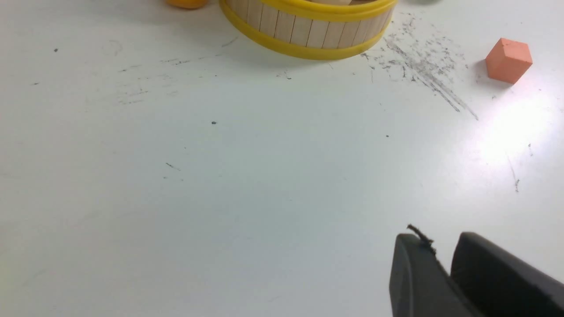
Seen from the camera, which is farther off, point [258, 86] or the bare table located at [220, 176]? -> point [258, 86]
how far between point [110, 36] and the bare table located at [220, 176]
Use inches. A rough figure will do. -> 8
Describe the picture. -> A scuffed pale tabletop has several items along its far edge, with dark gripper fingers at the lower right.
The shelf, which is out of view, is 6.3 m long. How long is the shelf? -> 6.3 m
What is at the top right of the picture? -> It is a small orange block.
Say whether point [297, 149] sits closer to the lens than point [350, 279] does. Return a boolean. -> false
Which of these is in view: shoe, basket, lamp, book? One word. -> Basket
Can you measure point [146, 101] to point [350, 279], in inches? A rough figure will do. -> 10
